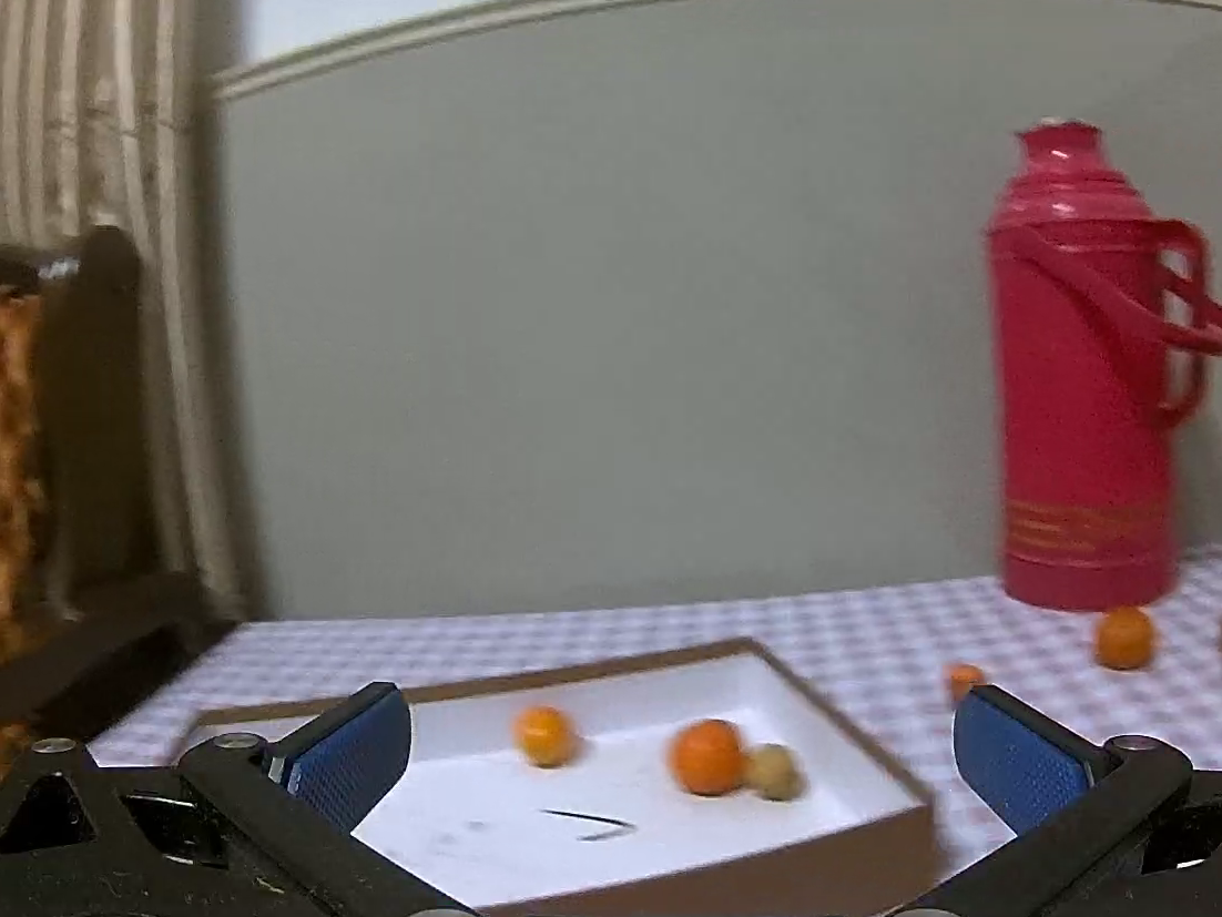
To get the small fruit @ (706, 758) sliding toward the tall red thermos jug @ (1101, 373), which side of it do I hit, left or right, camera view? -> left
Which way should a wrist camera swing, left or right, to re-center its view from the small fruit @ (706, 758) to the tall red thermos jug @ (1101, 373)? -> right
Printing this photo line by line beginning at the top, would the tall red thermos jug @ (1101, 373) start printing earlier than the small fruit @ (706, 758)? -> yes
